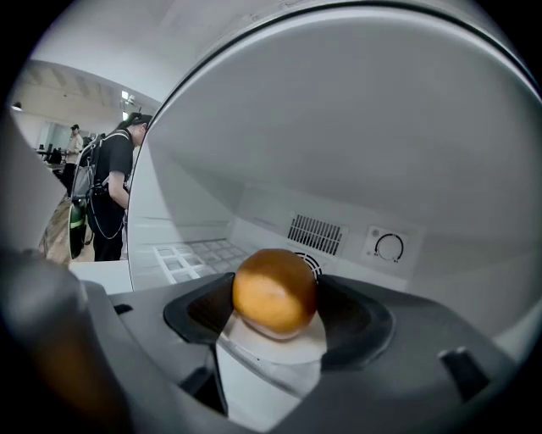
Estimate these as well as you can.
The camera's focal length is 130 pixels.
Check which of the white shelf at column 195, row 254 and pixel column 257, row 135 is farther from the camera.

The white shelf at column 195, row 254 is the more distant one.

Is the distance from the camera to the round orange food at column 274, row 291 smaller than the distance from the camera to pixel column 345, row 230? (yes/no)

yes

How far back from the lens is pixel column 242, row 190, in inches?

Its depth is about 11.1 in.

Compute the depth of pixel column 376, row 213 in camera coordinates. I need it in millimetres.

169 mm, roughly.

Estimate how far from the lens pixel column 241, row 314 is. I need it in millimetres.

Pixel column 241, row 314 sits about 73 mm away.

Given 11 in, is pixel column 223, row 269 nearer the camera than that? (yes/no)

yes

